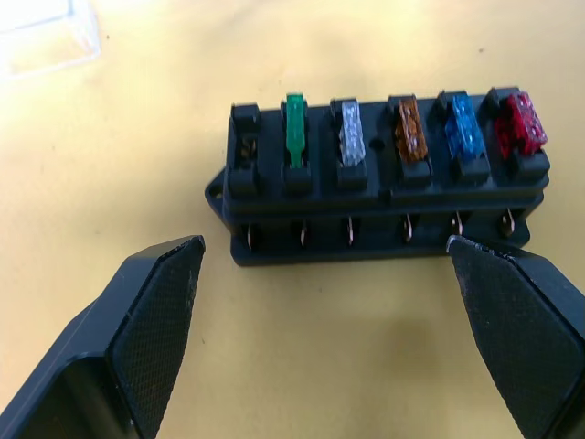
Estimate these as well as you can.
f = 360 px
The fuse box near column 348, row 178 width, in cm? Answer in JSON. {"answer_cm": 4.9}
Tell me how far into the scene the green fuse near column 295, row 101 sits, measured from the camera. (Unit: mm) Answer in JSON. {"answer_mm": 106}
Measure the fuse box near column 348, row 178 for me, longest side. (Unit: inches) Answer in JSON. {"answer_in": 4.0}
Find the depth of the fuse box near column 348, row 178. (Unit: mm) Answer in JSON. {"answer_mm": 98}
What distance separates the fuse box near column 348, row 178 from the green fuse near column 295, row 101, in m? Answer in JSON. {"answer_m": 0.029}
